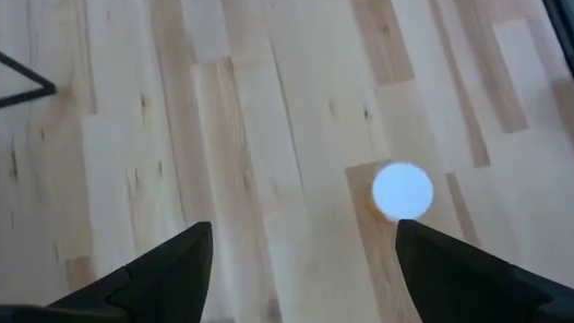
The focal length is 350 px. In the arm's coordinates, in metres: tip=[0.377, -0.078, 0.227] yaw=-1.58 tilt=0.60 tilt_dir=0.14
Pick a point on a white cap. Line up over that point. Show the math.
White cap: pixel (403, 190)
Spot straight below the gripper: (309, 255)
Gap right in the picture ≈ 0.074 m
Gap up in the picture ≈ 0.047 m
Picture right, in the arm's axes = (cos(yaw), sin(yaw)) = (cos(-1.58), sin(-1.58)) = (-0.009, -1.000)
Picture up, in the arm's axes = (-sin(yaw), cos(yaw)) = (1.000, -0.009)
Move = gap right * picture right + gap up * picture up = 0.074 * (-0.009, -1.000) + 0.047 * (1.000, -0.009) = (0.046, -0.074) m
New position = tip + move = (0.377, -0.078) + (0.046, -0.074) = (0.423, -0.152) m
Distance to move = sqrt(0.046^2 + (-0.074)^2) = 0.087 m
Lined up before the move (within 0.02 m)? 0.087 >= 0.02, so no
